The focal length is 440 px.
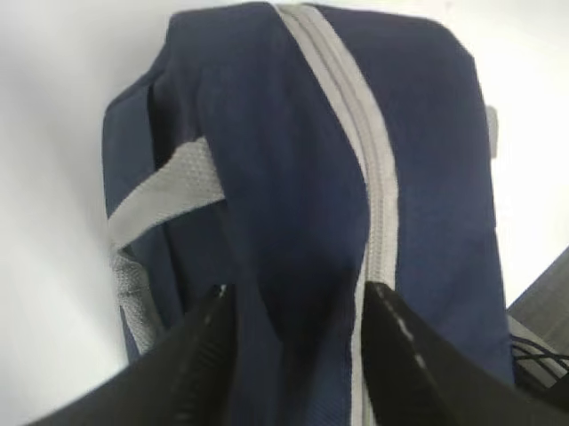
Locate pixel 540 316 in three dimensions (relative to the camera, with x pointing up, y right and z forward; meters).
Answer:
(-0.348, 0.754, 1.298)

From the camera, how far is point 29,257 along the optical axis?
31.5cm

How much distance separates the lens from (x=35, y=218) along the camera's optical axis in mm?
315

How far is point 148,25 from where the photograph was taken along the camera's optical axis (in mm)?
326

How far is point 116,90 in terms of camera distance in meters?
0.32

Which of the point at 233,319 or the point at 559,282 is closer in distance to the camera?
the point at 233,319

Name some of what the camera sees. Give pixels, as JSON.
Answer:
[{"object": "navy fabric", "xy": [293, 177]}, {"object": "zipper band", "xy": [378, 177]}]

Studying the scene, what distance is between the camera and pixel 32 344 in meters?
0.32

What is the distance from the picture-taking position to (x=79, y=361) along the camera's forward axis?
1.062 feet

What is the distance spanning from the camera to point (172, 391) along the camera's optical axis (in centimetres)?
6.9

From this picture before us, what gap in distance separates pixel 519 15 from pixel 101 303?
1.395ft

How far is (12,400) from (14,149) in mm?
179

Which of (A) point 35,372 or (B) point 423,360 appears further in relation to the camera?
(A) point 35,372

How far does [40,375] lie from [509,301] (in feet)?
1.28

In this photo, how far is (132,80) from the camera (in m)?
0.32

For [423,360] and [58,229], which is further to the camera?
[58,229]

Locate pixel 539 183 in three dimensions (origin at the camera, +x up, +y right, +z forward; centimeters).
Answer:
(1.4, 23.2, 40.2)

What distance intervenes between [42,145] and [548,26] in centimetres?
43.7
